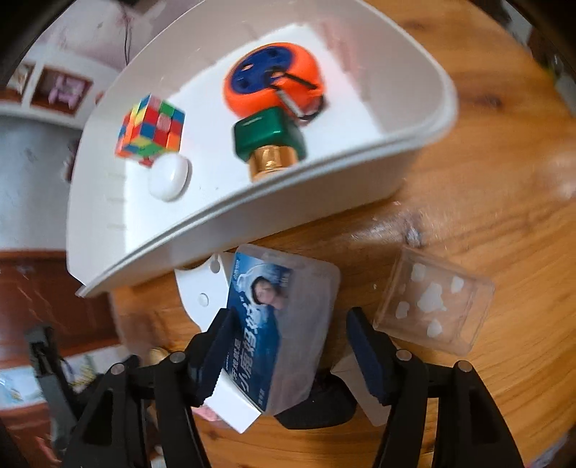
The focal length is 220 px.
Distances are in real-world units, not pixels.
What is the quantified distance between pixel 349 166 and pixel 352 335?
0.256ft

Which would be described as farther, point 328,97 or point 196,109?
point 196,109

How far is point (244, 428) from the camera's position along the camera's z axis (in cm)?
13.8

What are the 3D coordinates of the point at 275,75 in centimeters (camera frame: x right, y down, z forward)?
(-1.1, -12.0, 11.4)

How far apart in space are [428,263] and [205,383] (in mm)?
137

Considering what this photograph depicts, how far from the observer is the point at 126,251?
21.8 centimetres

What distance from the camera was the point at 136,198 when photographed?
0.744 ft

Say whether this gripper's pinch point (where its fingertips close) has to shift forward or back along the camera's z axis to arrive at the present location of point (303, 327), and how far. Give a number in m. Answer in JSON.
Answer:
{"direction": "back", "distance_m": 0.026}

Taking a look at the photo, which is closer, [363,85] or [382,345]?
[382,345]

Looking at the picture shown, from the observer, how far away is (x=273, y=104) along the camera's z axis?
12.6 cm

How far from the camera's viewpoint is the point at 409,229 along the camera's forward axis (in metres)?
0.127

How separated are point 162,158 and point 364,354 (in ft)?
0.758

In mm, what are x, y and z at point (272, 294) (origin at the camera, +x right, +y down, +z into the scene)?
(-9, 18, 101)

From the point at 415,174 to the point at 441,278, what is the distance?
0.231 ft

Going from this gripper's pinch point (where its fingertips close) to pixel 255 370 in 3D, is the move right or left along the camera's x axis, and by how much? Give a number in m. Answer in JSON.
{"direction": "left", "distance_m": 0.020}

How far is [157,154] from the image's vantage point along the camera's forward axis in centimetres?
18.7

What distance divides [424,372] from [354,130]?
5.87 inches

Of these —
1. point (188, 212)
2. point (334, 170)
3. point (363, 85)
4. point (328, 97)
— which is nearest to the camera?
point (334, 170)

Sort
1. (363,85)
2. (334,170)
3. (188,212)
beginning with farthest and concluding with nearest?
(188,212), (363,85), (334,170)

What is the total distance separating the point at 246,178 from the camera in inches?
6.52

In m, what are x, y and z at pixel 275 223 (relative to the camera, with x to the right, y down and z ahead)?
(-0.009, -0.017, 0.120)

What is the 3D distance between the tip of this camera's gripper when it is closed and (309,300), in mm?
31

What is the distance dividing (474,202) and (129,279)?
0.283 m

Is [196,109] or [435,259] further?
[196,109]

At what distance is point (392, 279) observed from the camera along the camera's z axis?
0.131 metres

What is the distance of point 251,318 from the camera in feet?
0.350

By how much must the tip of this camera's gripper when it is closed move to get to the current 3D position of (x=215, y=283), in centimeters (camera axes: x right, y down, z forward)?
(-5.6, -1.5, 2.4)
